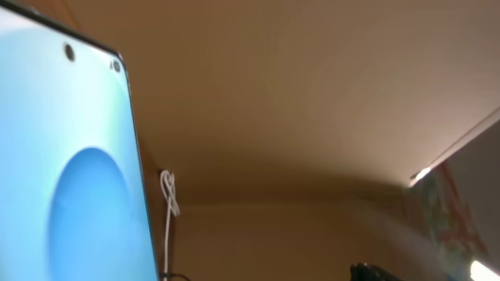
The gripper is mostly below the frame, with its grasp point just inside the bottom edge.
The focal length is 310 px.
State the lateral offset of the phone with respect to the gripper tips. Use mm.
30mm to the left
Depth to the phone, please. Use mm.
48mm
